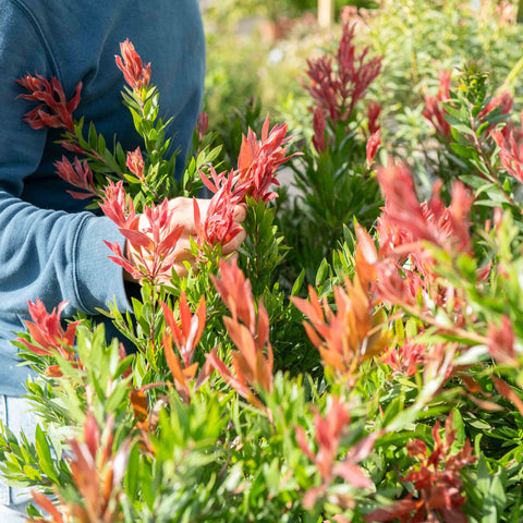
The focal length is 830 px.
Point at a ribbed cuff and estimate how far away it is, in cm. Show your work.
Location: (98, 266)
Edge pixels: (94, 216), (104, 308)
Size in pixels = √((104 − 94)² + (308 − 216)²) = 93 px
Physical size ≈ 10.0 cm
Distance from the camera = focal length × physical size / size in pixels = 830 × 10.0 / 93 = 89.2 cm
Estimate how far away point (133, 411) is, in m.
0.727
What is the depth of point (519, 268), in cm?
59.2
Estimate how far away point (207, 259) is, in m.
0.793
